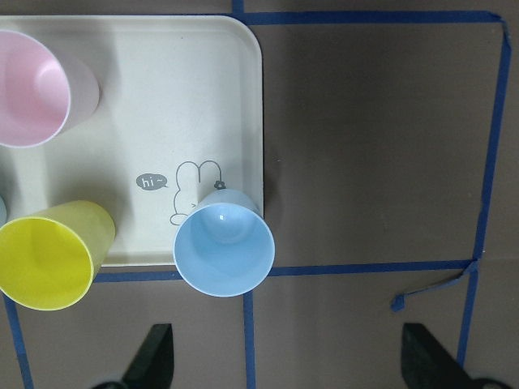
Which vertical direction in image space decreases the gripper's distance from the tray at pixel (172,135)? Up.
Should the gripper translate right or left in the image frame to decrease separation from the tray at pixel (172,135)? Left.
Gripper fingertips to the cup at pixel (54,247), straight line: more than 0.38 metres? No.
